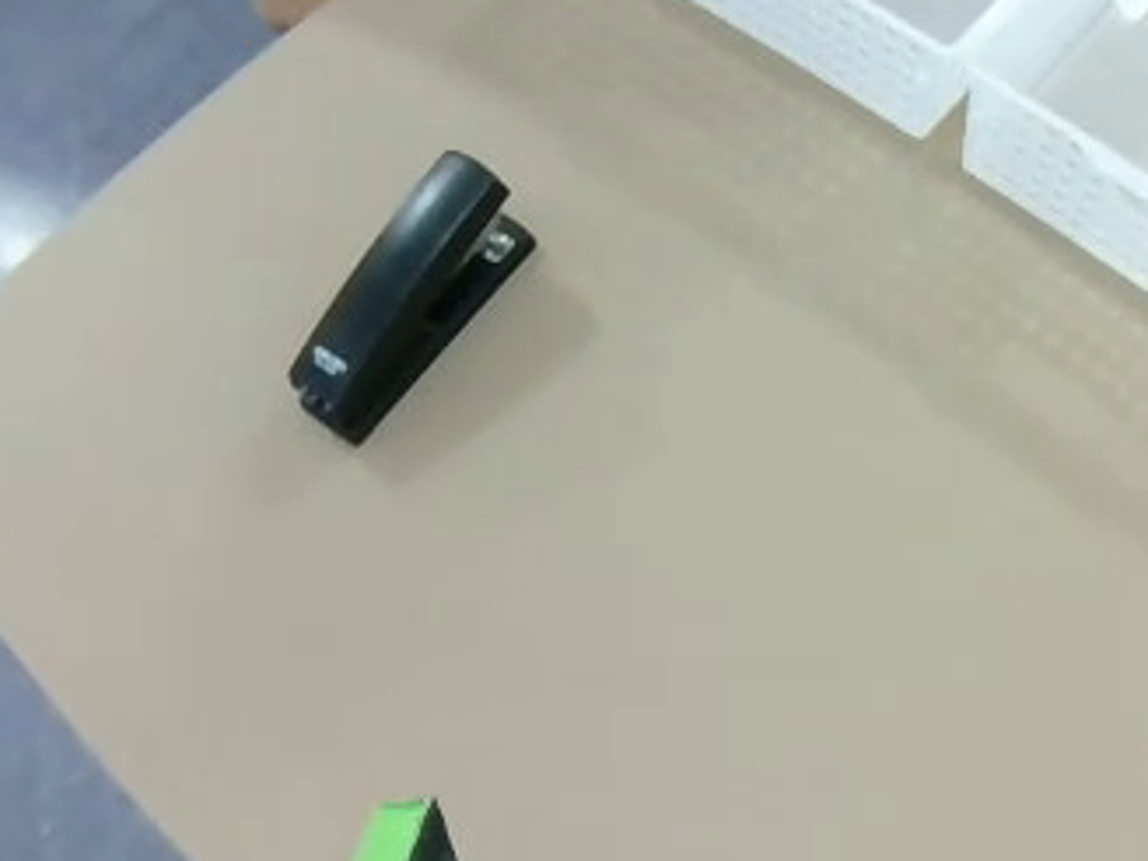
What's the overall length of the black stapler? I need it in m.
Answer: around 0.118 m
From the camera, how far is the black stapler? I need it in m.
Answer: 0.487 m from the camera.
